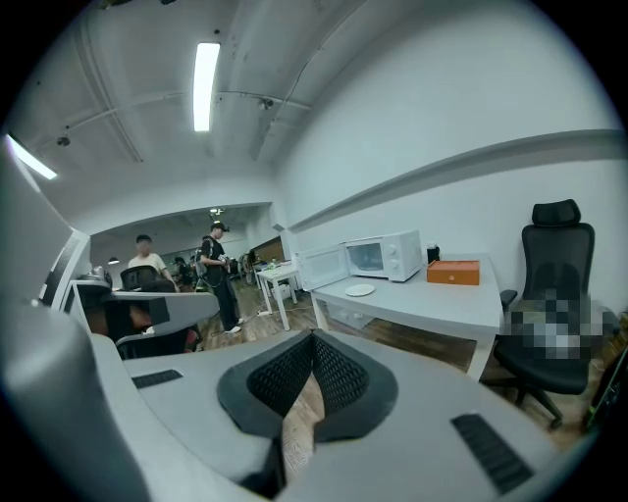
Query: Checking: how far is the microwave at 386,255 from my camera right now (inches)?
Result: approx. 30.1 inches
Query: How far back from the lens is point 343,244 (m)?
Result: approx. 1.055 meters
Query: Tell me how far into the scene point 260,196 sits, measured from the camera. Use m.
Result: approx. 3.015 meters
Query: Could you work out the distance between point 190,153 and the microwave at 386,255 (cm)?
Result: approx. 379.4 centimeters
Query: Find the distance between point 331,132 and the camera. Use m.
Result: approx. 1.606 meters
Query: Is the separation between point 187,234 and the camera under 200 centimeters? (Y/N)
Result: N
